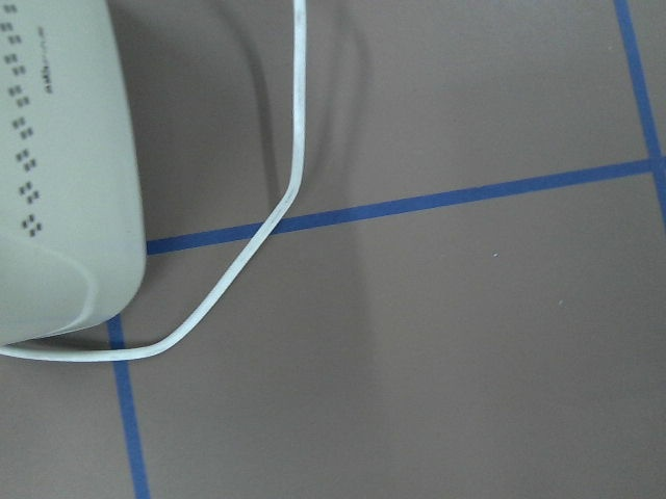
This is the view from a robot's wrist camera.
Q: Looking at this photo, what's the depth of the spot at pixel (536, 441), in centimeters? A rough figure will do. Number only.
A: 35
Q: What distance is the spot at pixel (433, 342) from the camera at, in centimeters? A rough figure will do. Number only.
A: 35
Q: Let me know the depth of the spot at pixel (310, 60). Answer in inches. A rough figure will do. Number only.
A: 14
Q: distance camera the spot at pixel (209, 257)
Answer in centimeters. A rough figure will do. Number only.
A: 35
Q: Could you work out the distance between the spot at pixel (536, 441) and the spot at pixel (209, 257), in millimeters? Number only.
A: 271
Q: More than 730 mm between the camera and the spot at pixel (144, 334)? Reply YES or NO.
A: NO
